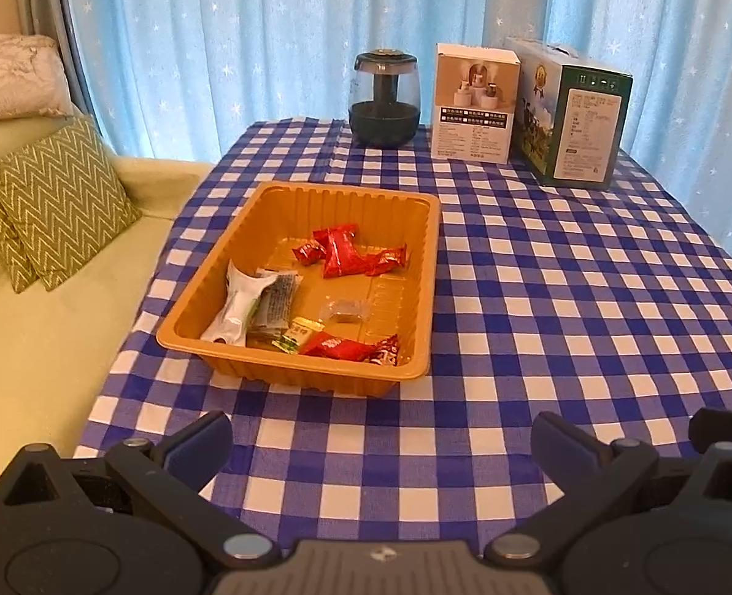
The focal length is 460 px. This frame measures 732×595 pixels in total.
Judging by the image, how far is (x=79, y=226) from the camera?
1.038 m

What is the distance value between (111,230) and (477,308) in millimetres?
1078

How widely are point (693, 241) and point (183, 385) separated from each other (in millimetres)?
708

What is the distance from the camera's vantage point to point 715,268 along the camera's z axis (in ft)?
1.703

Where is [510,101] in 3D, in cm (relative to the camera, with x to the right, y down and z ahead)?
(23.0, -31.5, 66.2)

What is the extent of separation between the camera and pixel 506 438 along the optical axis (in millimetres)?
343

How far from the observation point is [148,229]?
118.3 cm

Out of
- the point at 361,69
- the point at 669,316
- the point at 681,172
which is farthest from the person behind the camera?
the point at 681,172

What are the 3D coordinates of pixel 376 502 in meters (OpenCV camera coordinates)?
(0.007, 0.146, 0.304)

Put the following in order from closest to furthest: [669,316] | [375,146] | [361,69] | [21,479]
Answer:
1. [21,479]
2. [669,316]
3. [361,69]
4. [375,146]

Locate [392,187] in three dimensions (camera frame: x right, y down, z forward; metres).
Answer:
(0.037, -0.159, 0.649)

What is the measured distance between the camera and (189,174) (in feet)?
3.727

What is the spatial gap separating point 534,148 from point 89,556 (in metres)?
0.762

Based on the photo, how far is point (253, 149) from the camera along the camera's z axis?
30.10 inches

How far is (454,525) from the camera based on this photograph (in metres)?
0.288

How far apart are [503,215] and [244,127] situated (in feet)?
2.721

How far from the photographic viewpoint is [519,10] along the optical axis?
721 mm

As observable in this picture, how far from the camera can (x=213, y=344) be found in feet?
1.091

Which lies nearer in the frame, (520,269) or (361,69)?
(520,269)

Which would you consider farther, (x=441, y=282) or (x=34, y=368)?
(x=34, y=368)

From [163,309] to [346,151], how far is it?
1.445ft

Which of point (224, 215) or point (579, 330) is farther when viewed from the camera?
point (224, 215)

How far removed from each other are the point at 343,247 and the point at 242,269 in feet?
0.363
